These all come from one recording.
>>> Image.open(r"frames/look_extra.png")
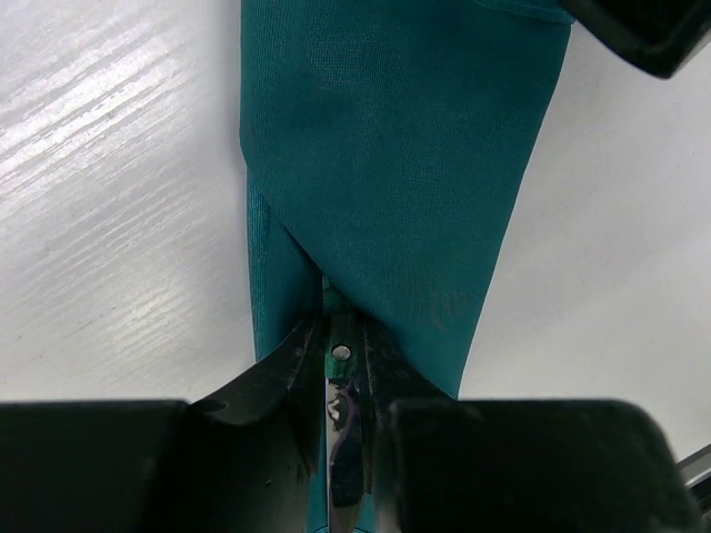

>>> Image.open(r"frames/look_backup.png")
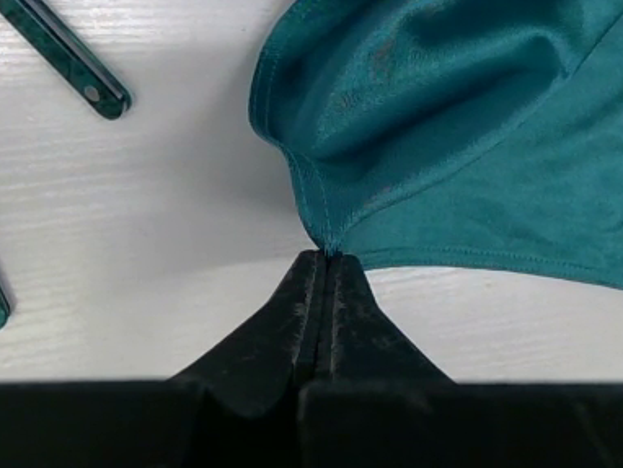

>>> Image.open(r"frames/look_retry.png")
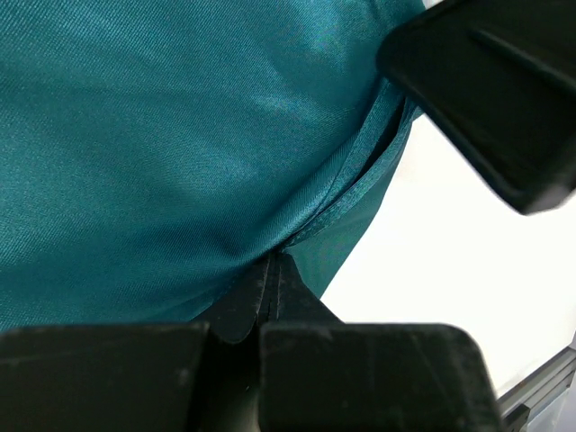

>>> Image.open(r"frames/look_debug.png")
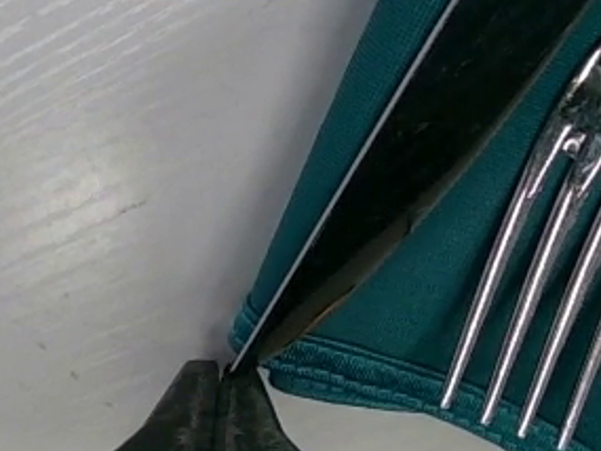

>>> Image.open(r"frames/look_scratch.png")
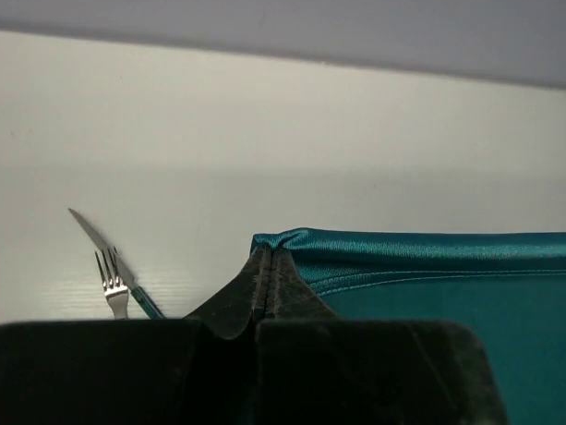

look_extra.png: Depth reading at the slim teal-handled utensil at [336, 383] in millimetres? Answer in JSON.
{"answer_mm": 131}
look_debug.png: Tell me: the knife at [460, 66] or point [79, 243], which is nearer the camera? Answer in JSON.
{"answer": "knife at [460, 66]"}
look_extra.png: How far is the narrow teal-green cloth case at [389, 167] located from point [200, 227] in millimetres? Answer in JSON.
{"answer_mm": 60}
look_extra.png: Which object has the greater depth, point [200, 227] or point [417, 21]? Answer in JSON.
{"answer": "point [200, 227]"}
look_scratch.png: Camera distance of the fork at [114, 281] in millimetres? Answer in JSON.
{"answer_mm": 410}
